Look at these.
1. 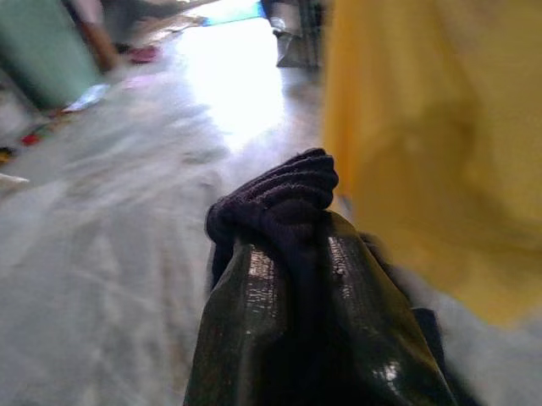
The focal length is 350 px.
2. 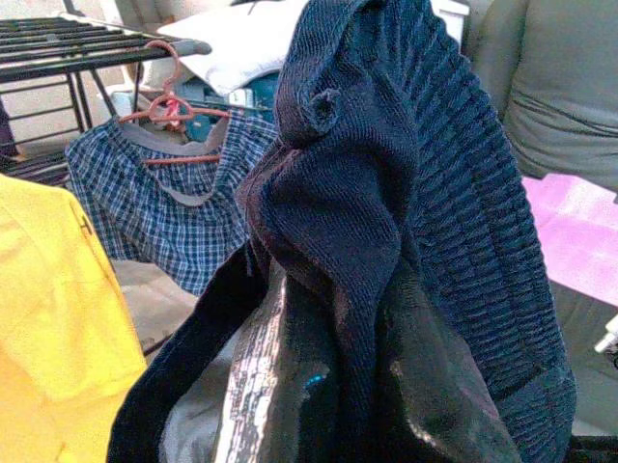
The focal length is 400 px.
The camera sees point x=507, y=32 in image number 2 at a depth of 97.8 cm.
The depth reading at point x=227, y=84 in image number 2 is 101.5 cm.
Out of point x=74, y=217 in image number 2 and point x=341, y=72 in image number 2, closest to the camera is point x=341, y=72 in image number 2.
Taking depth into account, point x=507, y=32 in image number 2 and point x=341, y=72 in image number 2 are 113.8 cm apart.
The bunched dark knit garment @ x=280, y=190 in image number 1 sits 8.0 cm from the camera.
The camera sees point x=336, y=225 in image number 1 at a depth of 7.9 cm.
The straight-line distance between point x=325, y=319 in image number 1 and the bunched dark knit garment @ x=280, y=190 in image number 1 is 3.1 cm.
